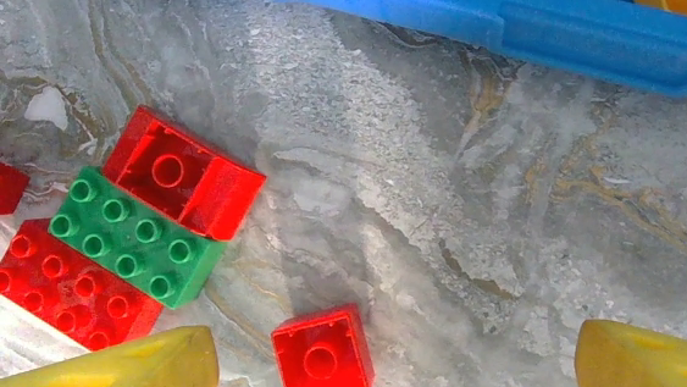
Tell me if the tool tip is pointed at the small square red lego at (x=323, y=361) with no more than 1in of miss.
no
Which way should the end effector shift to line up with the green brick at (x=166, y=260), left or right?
I'm going with left.
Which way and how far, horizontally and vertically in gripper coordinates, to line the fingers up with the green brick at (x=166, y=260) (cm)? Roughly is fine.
The gripper should go 9cm left and 4cm down.
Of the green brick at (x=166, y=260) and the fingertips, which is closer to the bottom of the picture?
The fingertips are closer to the bottom edge than the green brick at (x=166, y=260).
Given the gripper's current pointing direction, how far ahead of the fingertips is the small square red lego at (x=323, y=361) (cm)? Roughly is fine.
Approx. 6cm.
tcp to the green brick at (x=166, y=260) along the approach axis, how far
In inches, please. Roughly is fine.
3in forward.
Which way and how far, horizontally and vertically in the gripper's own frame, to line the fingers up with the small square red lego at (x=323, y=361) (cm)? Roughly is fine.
Move 3cm left and 7cm down.
